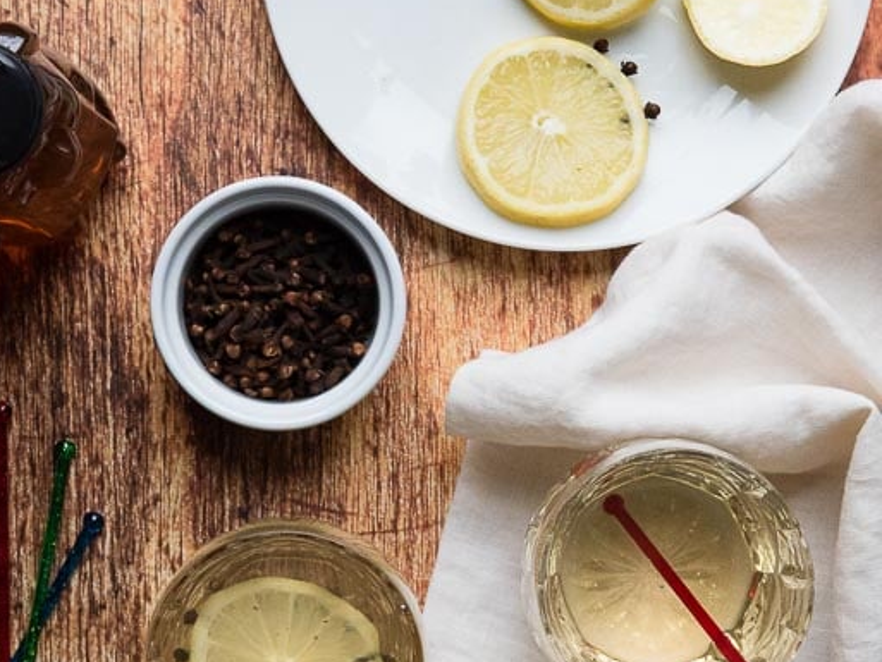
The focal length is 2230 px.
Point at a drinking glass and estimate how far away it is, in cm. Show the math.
Location: (633, 597)
Endpoints: (526, 556), (812, 600)
Apparent span = sqrt((812 - 526)**2 + (600 - 556)**2) = 289 px
True span ~ 9.8 cm
Depth = focal length * true span / apparent span = 2230 * 9.8 / 289 = 75.6 cm
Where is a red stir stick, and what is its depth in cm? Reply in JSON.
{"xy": [4, 575], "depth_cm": 77.8}
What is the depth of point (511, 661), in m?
0.776
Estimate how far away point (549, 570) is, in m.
0.755
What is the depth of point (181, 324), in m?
0.757
